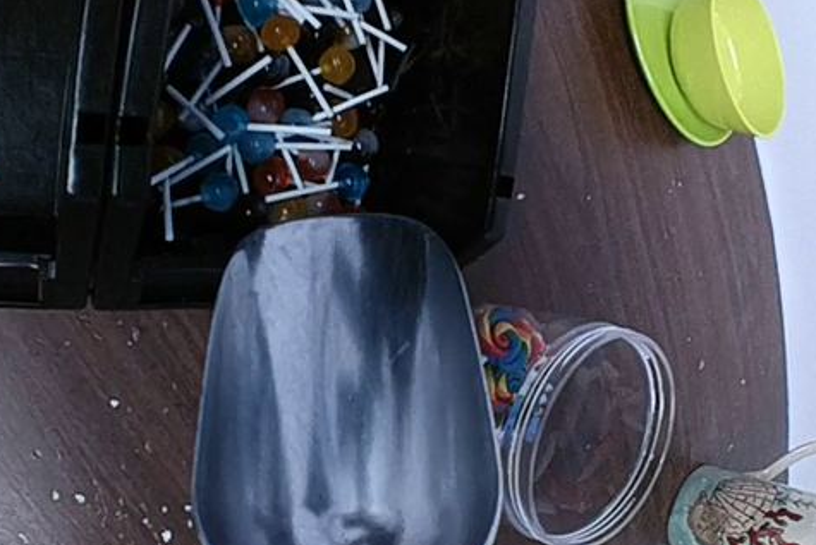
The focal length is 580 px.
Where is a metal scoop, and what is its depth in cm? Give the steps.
Position in the image: (346, 483)
Edges: (195, 499), (499, 478)
Apparent size = √((499 - 195)² + (499 - 478)²) = 305 px
True size ≈ 5.7 cm
Distance = focal length · true size / apparent size = 580 · 5.7 / 305 = 10.8 cm
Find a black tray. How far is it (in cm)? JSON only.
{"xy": [449, 128], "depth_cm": 18.9}
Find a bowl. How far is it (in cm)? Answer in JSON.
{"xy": [748, 59], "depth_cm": 31.4}
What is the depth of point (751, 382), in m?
0.431
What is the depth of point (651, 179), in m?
0.326
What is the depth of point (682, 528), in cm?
38.4
